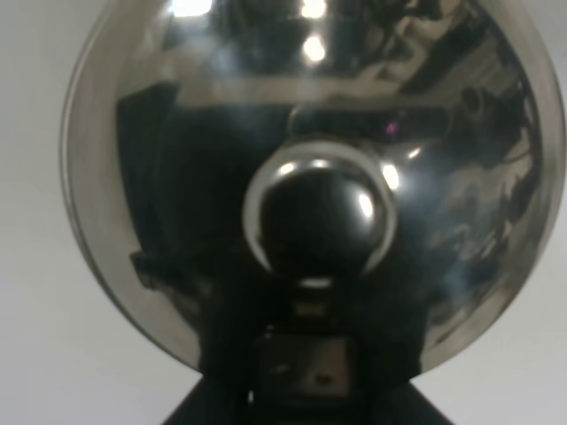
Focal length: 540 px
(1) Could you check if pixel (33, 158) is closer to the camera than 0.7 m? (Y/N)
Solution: Y
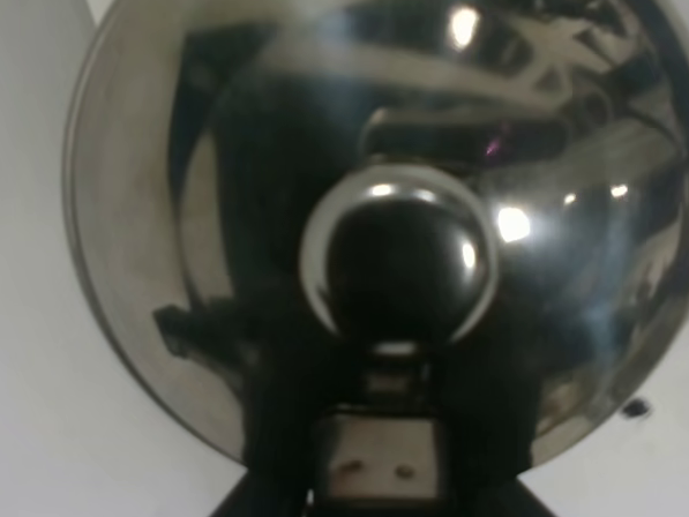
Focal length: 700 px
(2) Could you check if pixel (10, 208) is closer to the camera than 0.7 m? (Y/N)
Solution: Y
